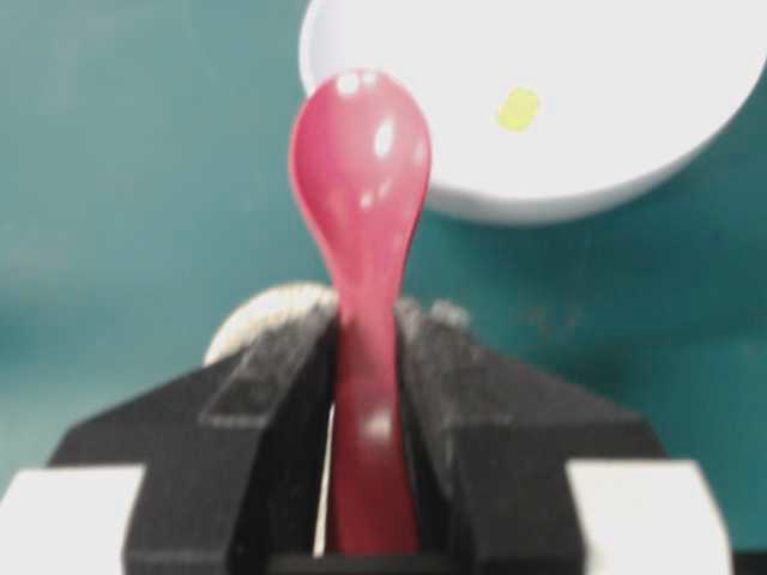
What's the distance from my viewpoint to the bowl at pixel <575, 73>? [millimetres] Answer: approximately 318 mm
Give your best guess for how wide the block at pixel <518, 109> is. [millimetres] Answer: approximately 14 mm
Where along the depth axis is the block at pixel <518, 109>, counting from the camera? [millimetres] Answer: approximately 304 mm
